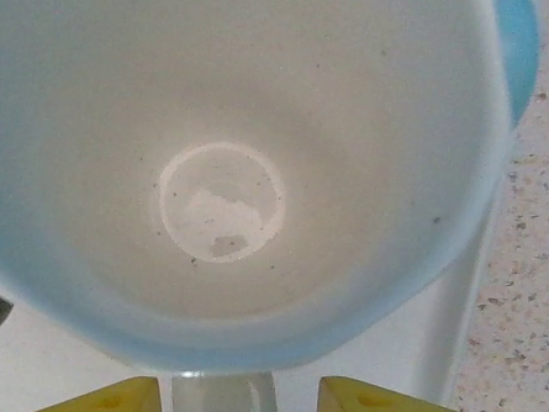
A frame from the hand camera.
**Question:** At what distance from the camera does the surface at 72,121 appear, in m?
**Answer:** 0.096 m

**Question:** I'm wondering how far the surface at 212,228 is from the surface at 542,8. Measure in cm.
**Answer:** 16.4 cm

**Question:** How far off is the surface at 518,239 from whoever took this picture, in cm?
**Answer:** 18.6 cm

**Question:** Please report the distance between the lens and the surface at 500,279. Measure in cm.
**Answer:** 18.2 cm

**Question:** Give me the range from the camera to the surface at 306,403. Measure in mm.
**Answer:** 164 mm

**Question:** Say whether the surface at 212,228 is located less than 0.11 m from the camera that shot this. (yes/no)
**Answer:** no

